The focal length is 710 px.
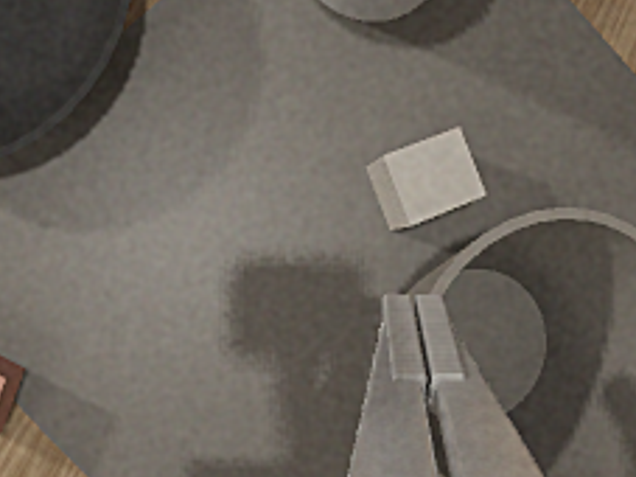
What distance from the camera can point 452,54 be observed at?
25.6 cm

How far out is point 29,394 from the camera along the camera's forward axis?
233 mm

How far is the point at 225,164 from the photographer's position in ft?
0.802

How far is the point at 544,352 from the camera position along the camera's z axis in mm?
253

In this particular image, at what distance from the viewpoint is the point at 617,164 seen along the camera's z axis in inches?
10.37

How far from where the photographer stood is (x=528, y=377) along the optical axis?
0.252m

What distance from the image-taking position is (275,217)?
9.69 inches

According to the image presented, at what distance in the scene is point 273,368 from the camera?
244 millimetres

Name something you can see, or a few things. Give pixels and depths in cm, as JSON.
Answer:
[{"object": "cup", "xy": [575, 349], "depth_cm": 23.6}, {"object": "block", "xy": [424, 180], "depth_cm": 22.3}]
